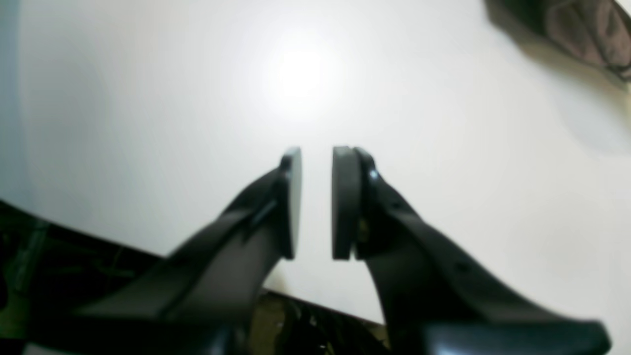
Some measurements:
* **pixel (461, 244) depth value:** 22.8 centimeters
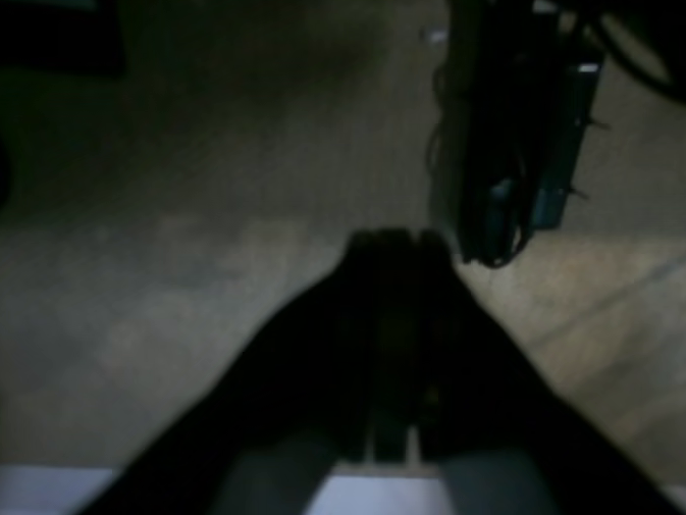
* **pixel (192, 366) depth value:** 90.1 centimeters
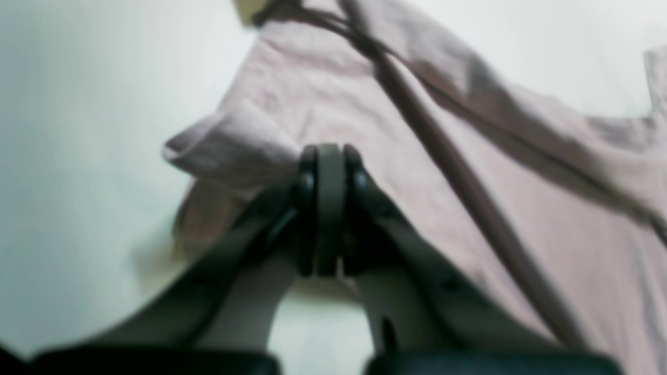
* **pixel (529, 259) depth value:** 23.3 centimeters
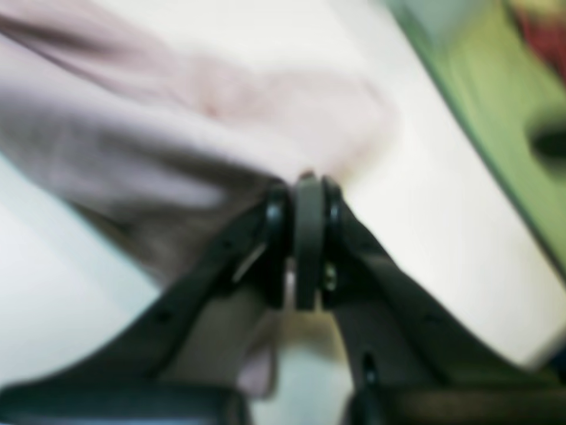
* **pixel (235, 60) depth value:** 32.9 centimeters
